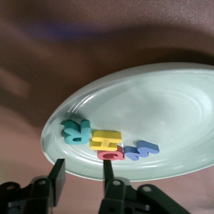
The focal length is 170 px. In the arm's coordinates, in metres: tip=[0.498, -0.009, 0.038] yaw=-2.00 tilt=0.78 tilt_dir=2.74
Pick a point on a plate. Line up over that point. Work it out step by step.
Plate: at (173, 107)
Where the gripper would land: (83, 144)
Error right in the picture ≈ 0.085 m
Error up in the picture ≈ 0.045 m
Picture right, in the arm's axes = (cos(yaw), sin(yaw)) = (cos(-2.00), sin(-2.00)) = (-0.416, -0.909)
Picture up, in the arm's axes = (-sin(yaw), cos(yaw)) = (0.909, -0.416)
Move = error right × picture right + error up × picture up = 0.085 × (-0.416, -0.909) + 0.045 × (0.909, -0.416) = (0.006, -0.096) m
New position = tip + move = (0.498, -0.009) + (0.006, -0.096) = (0.504, -0.105) m
Length of the move = √(0.006² + (-0.096)²) = 0.096 m
Lined up before the move (within 0.02 m)? 0.096 ≥ 0.02, so no
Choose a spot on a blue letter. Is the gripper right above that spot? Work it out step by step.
Blue letter: at (141, 150)
Where the gripper would land: (83, 144)
Error right in the picture ≈ 0.066 m
Error up in the picture ≈ -0.022 m
Picture right, in the arm's axes = (cos(yaw), sin(yaw)) = (cos(-2.00), sin(-2.00)) = (-0.416, -0.909)
Picture up, in the arm's axes = (-sin(yaw), cos(yaw)) = (0.909, -0.416)
Move = error right × picture right + error up × picture up = 0.066 × (-0.416, -0.909) + (-0.022) × (0.909, -0.416) = (-0.047, -0.051) m
New position = tip + move = (0.498, -0.009) + (-0.047, -0.051) = (0.451, -0.060) m
Length of the move = √((-0.047)² + (-0.051)²) = 0.069 m
Lined up (within 0.02 m)? 0.069 ≥ 0.02, so no
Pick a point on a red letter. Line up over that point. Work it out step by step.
Red letter: at (111, 154)
Where the gripper would land: (83, 144)
Error right in the picture ≈ 0.031 m
Error up in the picture ≈ -0.035 m
Picture right, in the arm's axes = (cos(yaw), sin(yaw)) = (cos(-2.00), sin(-2.00)) = (-0.416, -0.909)
Picture up, in the arm's axes = (-sin(yaw), cos(yaw)) = (0.909, -0.416)
Move = error right × picture right + error up × picture up = 0.031 × (-0.416, -0.909) + (-0.035) × (0.909, -0.416) = (-0.045, -0.014) m
New position = tip + move = (0.498, -0.009) + (-0.045, -0.014) = (0.453, -0.023) m
Length of the move = √((-0.045)² + (-0.014)²) = 0.047 m
Lined up before the move (within 0.02 m)? 0.047 ≥ 0.02, so no
